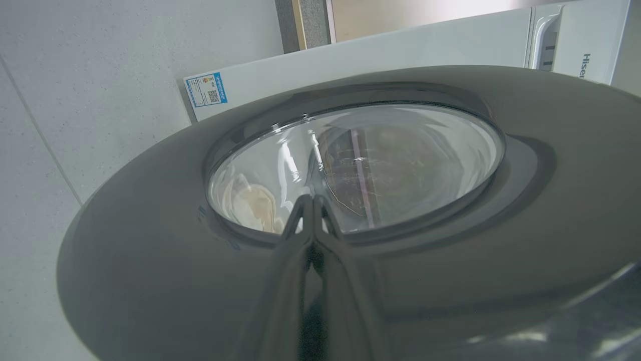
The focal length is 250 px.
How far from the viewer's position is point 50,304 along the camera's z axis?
15.10 inches

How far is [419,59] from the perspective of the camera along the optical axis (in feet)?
1.290

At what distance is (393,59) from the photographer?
0.403 metres
